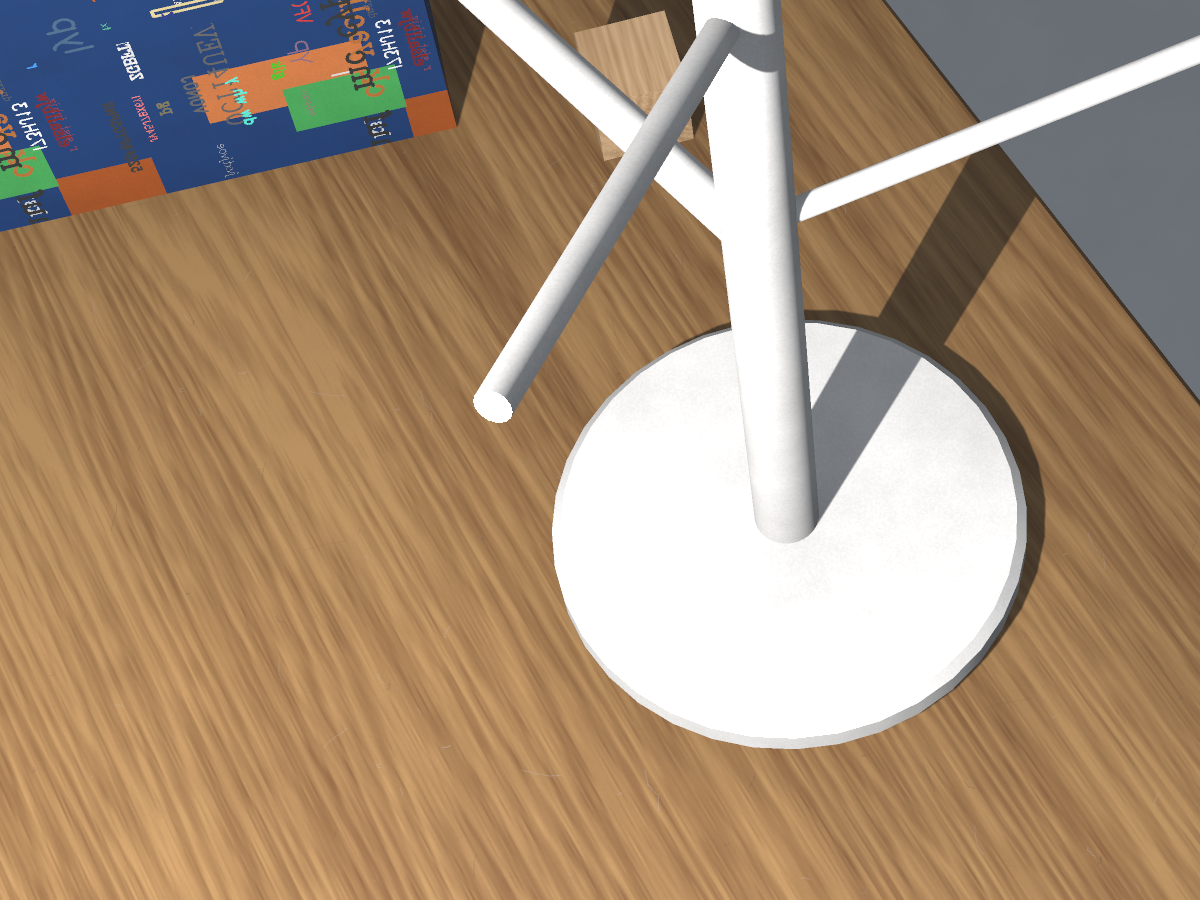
point (1125, 107) camera depth	192 cm
point (800, 501) range from camera	77 cm
point (335, 84) camera range	87 cm
point (730, 693)–point (800, 501) distance	6 cm
camera-to-point (730, 693) distance	77 cm
direct distance point (335, 84)–point (835, 420)	21 cm
point (1087, 494) camera depth	80 cm
